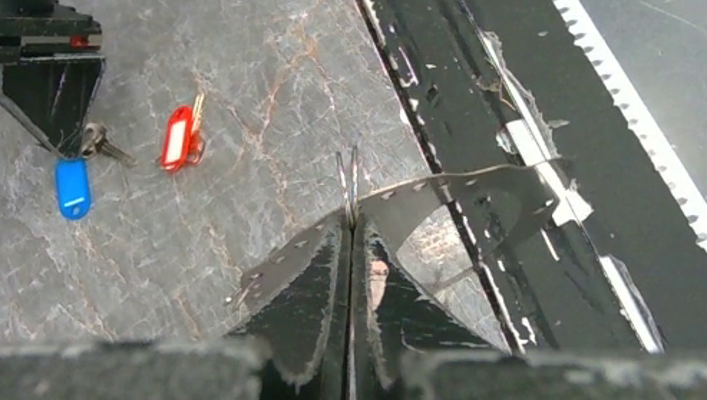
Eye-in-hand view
range to pixel (172, 396) (cm): 3.3
pixel (293, 56) distance from viewpoint (cm): 42.3
pixel (623, 251) depth (from camera) (cm): 34.1
viewer distance to pixel (13, 25) (cm): 31.8
estimated depth of pixel (251, 179) (cm): 40.0
depth at pixel (9, 248) (cm): 42.0
pixel (215, 29) depth (from camera) (cm): 44.2
pixel (251, 179) distance from pixel (13, 25) (cm): 16.0
